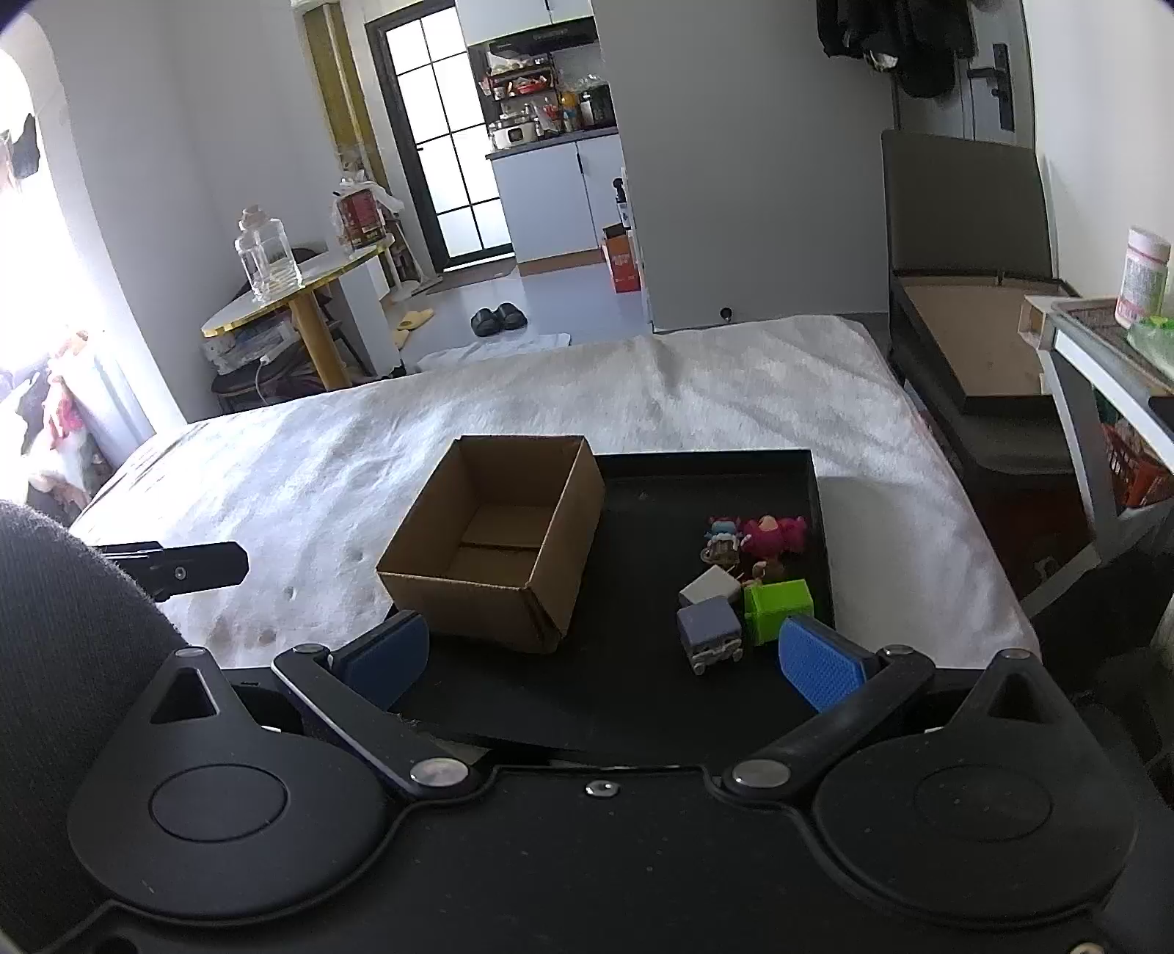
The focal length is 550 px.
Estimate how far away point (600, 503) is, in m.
0.522
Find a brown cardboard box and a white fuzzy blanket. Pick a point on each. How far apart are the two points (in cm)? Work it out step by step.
Brown cardboard box: pixel (486, 555), depth ≈ 52.0 cm
White fuzzy blanket: pixel (312, 481), depth ≈ 73.3 cm
Difference across the image ≈ 32.7 cm
Depth difference = 73.3 − 52.0 = 21.3 cm
Distance = √(difference across the image² + depth difference²) = √(32.7² + 21.3²) = 39.0 cm
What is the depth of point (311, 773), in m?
0.051
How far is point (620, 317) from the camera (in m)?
2.055
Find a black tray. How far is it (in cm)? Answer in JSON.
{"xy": [617, 693], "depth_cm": 39.0}
